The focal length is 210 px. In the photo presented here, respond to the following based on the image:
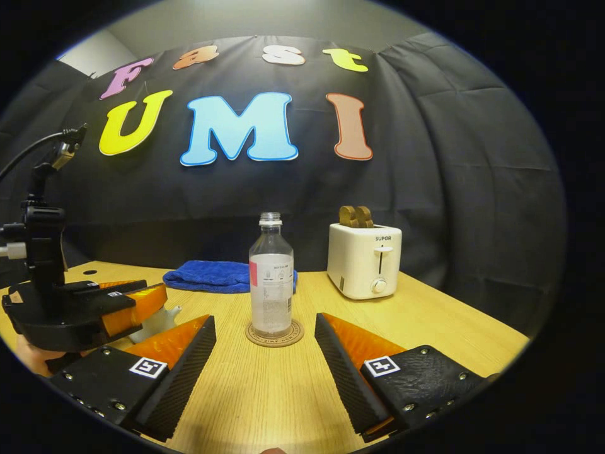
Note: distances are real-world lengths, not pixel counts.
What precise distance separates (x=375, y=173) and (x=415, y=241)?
0.31 metres

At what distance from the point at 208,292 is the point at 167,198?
38.1 cm

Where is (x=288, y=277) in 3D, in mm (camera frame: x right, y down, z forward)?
(-16, 72, 247)

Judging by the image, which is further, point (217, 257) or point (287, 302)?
point (217, 257)

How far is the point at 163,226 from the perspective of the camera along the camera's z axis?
0.55m

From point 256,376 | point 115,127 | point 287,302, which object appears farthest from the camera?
point 115,127

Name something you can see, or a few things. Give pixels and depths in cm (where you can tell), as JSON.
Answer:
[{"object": "white toaster", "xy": [363, 260], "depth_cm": 37.6}, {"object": "water bottle", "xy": [270, 283]}, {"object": "teapot", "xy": [157, 320], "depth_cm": 18.4}]

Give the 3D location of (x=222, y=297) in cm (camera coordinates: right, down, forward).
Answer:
(-17.0, 17.7, 39.1)

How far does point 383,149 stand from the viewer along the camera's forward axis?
25.79 inches

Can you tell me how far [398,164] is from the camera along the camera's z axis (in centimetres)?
65.9

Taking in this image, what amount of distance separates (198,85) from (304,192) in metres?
0.67

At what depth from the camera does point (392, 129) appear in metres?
0.66

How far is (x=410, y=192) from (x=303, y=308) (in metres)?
0.60

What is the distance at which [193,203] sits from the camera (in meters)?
0.55

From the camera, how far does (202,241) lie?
0.57 metres

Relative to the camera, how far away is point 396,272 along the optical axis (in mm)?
387

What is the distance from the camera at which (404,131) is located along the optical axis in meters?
0.67

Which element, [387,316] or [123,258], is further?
[123,258]
